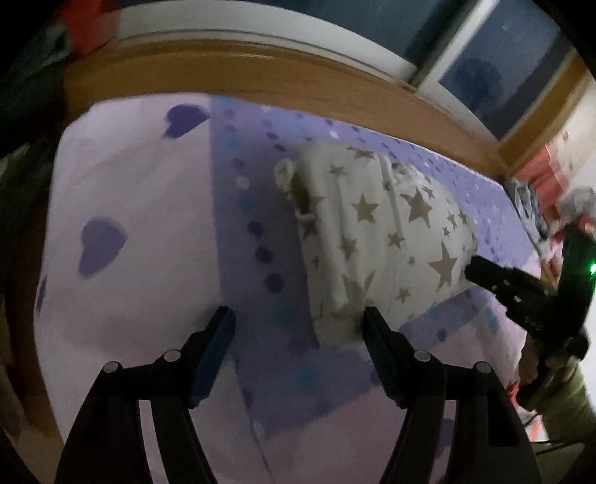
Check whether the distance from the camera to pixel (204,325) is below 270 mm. Yes
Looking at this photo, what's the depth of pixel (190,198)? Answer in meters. Approximately 0.147 m.
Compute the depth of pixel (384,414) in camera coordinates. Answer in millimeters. Somewhere near 123 mm.
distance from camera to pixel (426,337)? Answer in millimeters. That's 165 mm.
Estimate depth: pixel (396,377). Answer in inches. 2.7 in, roughly.
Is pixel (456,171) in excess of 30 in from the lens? No
